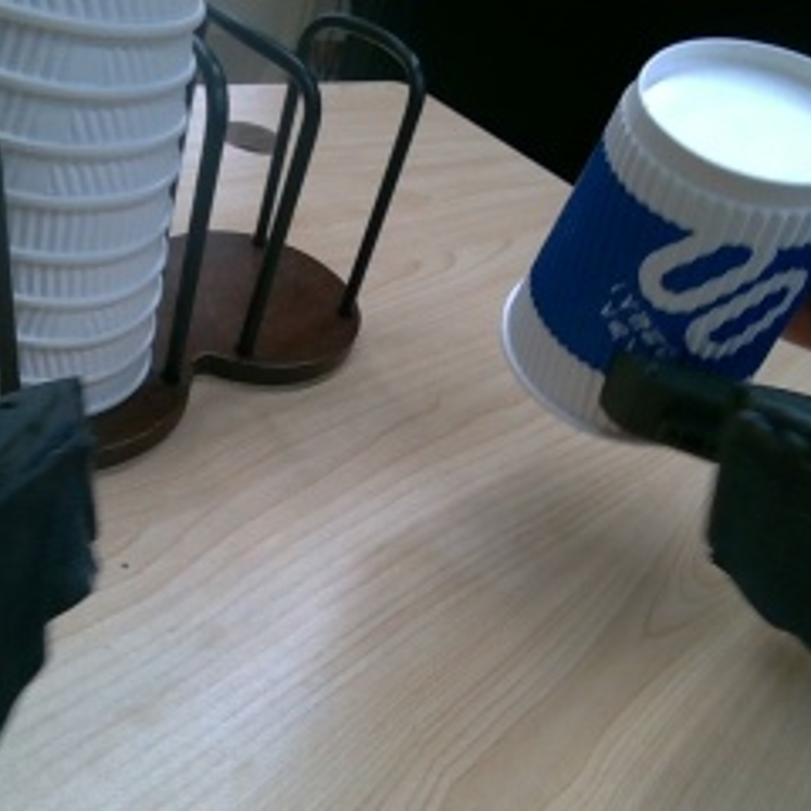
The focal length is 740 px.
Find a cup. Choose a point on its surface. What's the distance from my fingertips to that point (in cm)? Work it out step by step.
Where the fingertips would meet: pixel (389, 454), depth ≈ 11.4 cm
Cup: pixel (694, 238), depth ≈ 17.3 cm
Forward = object depth − fingertip depth = 17.3 − 11.4 = 5.9 cm
Right of the fingertips ≈ 7.7 cm
Down from the fingertips ≈ -4.7 cm
Straight-line distance = √(forward² + right² + down²) = √(5.9² + 7.7² + (-4.7)²) = 10.8 cm
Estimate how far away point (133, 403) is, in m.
0.273
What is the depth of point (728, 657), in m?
0.273
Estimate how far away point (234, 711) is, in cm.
20.9
